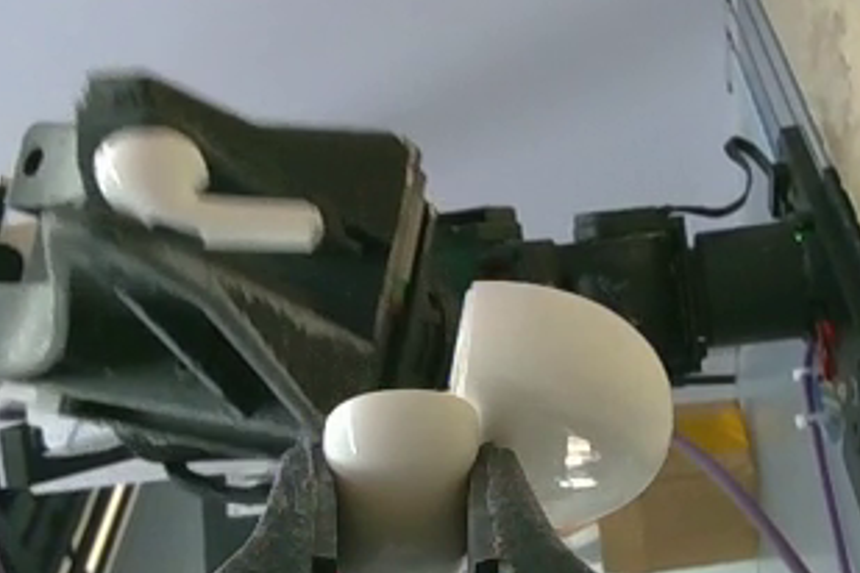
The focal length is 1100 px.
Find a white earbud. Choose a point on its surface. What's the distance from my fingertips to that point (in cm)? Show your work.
Where the fingertips would meet: at (410, 467), depth ~ 15.0 cm
White earbud: at (151, 171), depth ~ 15.6 cm
Forward = object depth - fingertip depth = 15.6 - 15.0 = 0.6 cm
Right of the fingertips ~ -3.7 cm
Down from the fingertips ~ -4.1 cm
Total distance = sqrt(forward**2 + right**2 + down**2) = sqrt(0.6**2 + (-3.7)**2 + (-4.1)**2) = 5.6 cm
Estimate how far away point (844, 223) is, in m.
0.523
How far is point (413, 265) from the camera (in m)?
0.235
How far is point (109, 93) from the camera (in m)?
0.156
